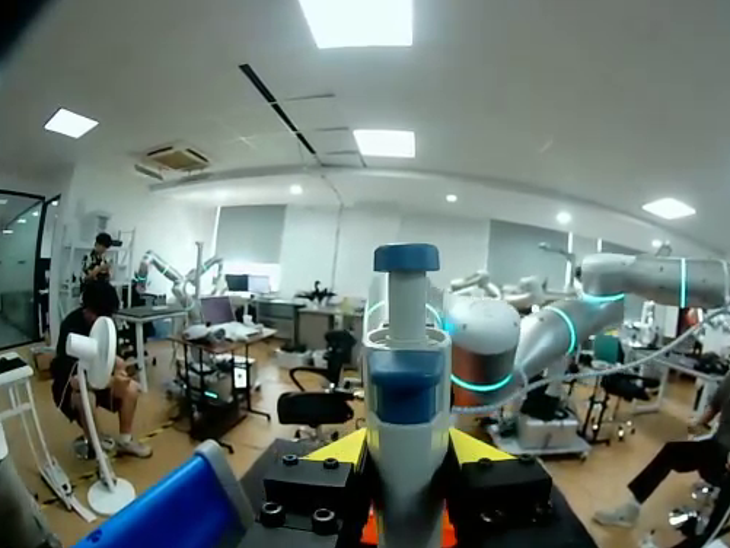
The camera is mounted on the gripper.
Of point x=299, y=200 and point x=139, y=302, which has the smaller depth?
point x=139, y=302

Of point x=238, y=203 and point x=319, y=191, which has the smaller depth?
point x=319, y=191

